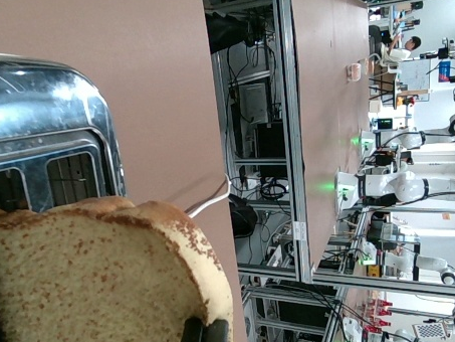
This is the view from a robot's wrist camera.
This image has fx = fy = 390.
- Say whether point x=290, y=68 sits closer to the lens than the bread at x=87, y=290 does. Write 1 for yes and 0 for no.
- 0
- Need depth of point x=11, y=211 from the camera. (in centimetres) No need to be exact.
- 20 cm
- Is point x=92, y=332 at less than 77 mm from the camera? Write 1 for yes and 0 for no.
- 0
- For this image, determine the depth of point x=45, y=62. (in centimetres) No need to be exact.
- 22 cm
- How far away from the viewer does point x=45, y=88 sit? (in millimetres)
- 220 mm
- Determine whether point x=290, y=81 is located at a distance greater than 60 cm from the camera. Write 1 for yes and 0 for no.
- 1
